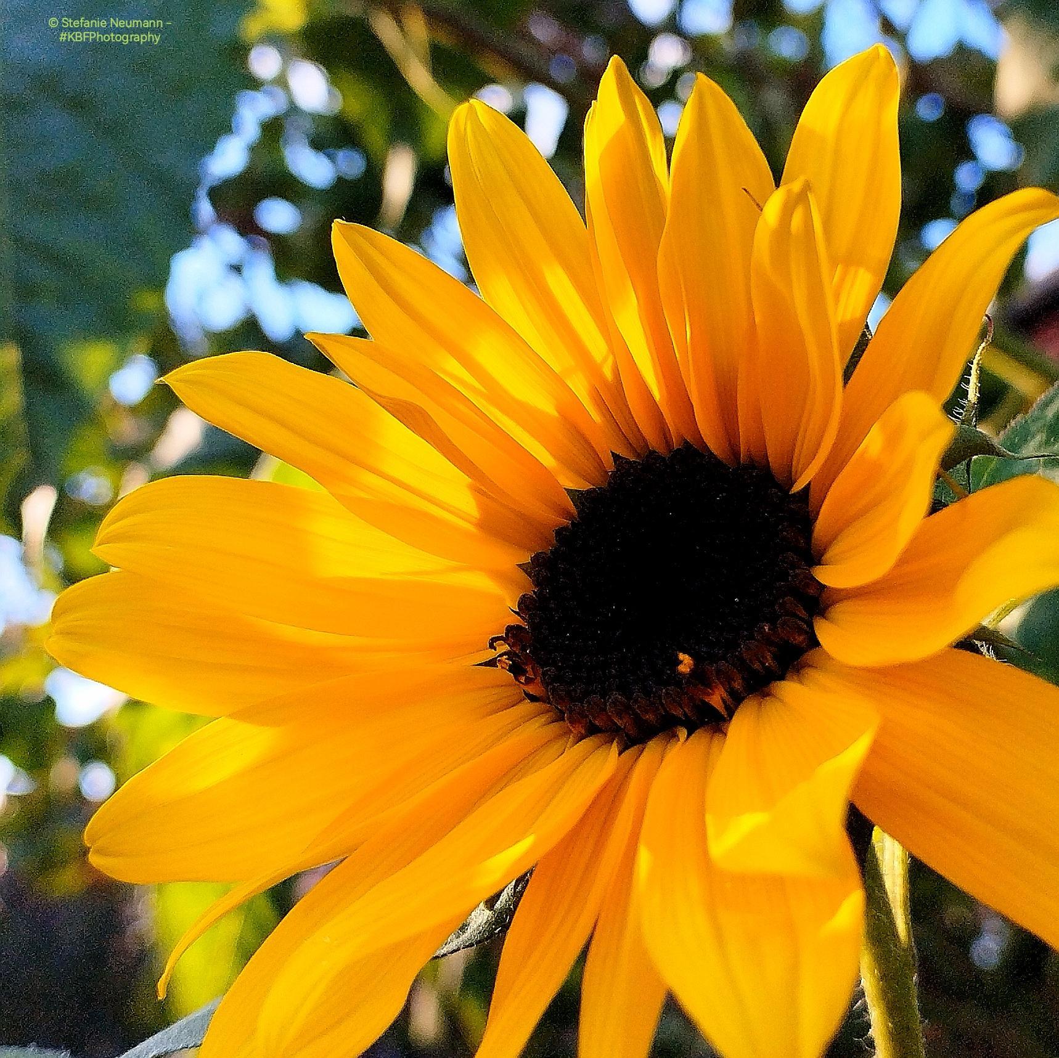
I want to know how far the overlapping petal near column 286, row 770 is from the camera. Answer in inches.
7.0
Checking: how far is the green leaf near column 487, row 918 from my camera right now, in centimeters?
16.9
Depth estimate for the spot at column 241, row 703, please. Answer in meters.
0.184
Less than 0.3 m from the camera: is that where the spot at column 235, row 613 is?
yes
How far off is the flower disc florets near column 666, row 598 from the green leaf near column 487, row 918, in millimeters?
49
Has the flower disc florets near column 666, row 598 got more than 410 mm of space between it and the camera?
no
